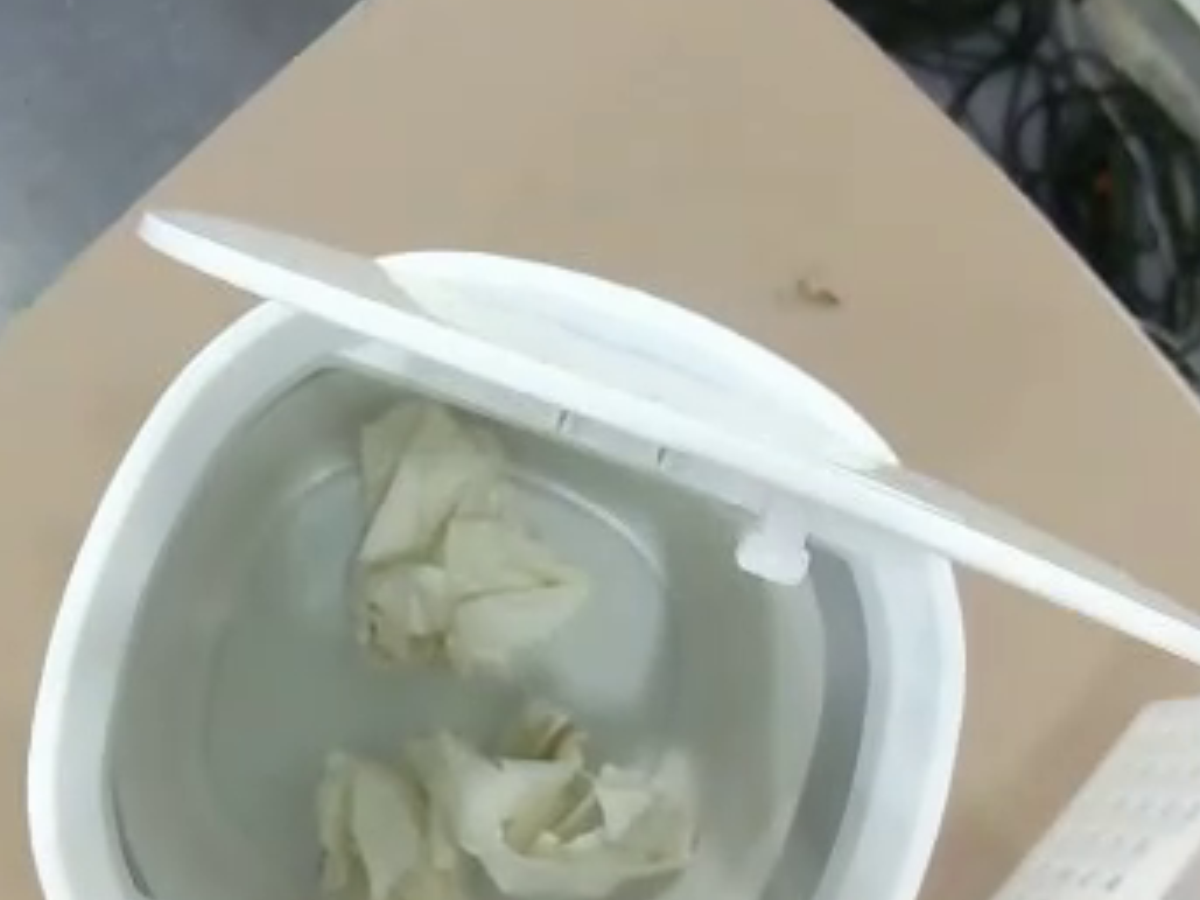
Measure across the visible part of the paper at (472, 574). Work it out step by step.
True size ≈ 5.6 cm
Edges: (472, 428), (472, 670)
Size in pixels = 670 - 428 = 242 px
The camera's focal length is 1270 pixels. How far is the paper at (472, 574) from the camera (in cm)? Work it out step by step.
Distance from the camera = focal length × true size / size in pixels = 1270 × 5.6 / 242 = 29.4 cm
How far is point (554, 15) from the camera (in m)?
0.326
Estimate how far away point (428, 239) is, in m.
0.320
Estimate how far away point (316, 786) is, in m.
0.299
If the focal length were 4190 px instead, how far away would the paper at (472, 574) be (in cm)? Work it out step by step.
Distance from the camera = focal length × true size / size in pixels = 4190 × 5.6 / 242 = 97.0 cm
